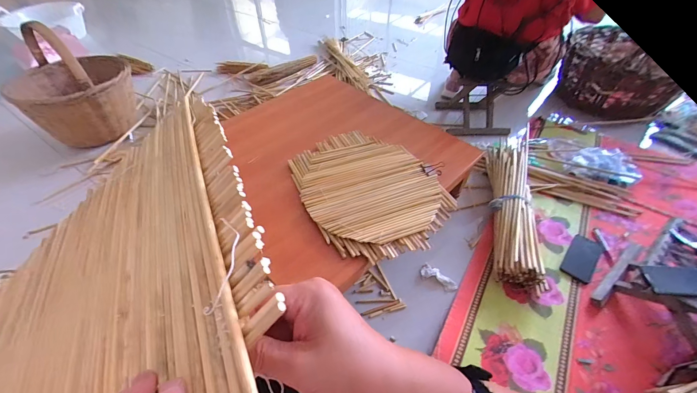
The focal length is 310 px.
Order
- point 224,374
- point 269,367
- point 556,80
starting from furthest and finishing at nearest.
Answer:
point 556,80 → point 269,367 → point 224,374

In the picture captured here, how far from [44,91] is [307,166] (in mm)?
1324

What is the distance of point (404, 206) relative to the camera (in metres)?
0.772

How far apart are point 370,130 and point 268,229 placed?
442mm

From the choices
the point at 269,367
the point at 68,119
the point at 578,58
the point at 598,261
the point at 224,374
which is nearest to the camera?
the point at 224,374

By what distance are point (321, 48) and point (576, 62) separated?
130.4cm

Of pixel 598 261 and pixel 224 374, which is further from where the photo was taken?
pixel 598 261

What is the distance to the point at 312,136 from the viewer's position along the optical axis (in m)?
0.986

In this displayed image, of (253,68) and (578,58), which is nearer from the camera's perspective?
(578,58)

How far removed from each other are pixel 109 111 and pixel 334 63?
107.5 cm

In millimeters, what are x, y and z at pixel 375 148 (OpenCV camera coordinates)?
(76, -134, 876)

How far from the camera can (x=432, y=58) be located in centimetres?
189.8

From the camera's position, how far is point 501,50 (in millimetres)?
1007

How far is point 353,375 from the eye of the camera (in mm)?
193

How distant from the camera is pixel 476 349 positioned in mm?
740

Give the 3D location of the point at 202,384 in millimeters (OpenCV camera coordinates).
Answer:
(-80, 102, 171)

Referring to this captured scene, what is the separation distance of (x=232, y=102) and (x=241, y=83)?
0.224 m

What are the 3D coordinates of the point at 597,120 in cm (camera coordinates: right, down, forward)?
(107.2, -32.7, 135.0)

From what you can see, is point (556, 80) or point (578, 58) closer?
point (578, 58)

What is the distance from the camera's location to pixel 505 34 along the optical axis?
975mm

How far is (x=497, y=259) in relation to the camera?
0.863 m

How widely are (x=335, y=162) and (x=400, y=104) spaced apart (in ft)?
2.520

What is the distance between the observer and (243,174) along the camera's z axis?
896 millimetres
